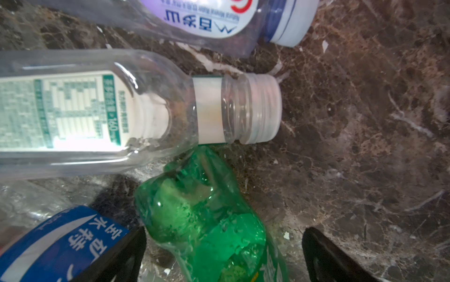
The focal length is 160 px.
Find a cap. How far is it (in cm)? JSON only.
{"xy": [299, 11], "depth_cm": 8.5}
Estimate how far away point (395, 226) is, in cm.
15.5
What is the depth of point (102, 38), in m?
0.12
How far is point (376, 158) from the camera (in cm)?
14.4
